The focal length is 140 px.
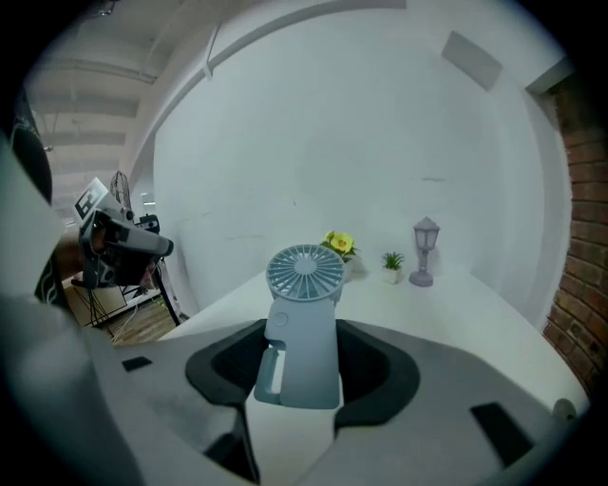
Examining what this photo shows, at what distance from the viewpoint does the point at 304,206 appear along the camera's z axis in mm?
506

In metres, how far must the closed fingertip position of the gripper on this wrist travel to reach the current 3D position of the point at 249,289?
0.380

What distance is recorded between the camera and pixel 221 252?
0.716 m

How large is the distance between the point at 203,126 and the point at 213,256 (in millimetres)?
778

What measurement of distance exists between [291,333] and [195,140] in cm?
110.4

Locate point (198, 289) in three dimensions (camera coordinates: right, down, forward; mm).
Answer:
(-815, 336, 930)

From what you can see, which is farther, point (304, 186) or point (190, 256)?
point (190, 256)

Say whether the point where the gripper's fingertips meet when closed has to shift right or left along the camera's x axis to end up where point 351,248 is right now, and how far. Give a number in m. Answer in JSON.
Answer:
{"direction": "right", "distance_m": 0.133}

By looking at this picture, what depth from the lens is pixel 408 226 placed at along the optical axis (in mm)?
392

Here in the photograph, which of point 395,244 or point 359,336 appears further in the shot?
point 395,244

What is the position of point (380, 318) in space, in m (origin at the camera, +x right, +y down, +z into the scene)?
(0.159, 0.154, 0.262)

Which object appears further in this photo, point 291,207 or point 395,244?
point 291,207

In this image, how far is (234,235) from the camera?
0.656m

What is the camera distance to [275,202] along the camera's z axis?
541 mm

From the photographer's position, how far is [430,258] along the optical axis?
0.381m

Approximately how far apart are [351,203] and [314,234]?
166 mm

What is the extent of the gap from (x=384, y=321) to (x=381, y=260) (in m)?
0.240

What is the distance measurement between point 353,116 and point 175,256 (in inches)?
59.00

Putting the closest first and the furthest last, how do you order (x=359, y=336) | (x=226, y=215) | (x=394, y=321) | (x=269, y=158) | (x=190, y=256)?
(x=359, y=336), (x=394, y=321), (x=269, y=158), (x=226, y=215), (x=190, y=256)

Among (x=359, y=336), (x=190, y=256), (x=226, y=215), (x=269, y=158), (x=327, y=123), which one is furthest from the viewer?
(x=190, y=256)

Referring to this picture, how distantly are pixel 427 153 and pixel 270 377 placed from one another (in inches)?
23.59

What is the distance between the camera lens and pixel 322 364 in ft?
0.230

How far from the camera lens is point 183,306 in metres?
1.164

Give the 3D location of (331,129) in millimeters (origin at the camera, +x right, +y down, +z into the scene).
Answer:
(90, -393, 407)

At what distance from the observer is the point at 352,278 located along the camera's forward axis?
17.34 inches

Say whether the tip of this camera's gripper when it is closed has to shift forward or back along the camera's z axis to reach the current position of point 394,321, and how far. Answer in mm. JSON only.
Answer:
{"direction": "forward", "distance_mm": 138}

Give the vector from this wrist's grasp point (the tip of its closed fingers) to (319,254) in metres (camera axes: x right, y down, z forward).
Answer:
(0.020, -0.045, 0.015)
